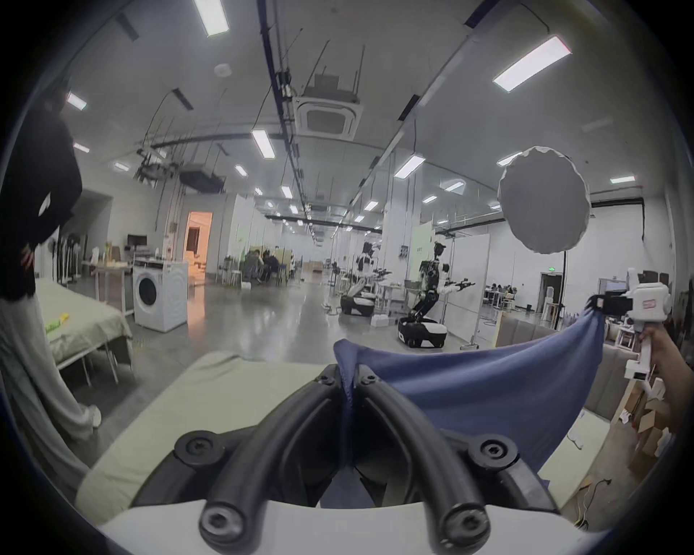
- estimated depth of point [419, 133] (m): 4.95
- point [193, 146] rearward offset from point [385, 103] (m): 1.04
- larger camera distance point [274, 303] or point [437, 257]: point [274, 303]
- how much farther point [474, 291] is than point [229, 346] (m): 0.89
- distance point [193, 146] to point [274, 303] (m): 6.58
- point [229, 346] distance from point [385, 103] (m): 6.07
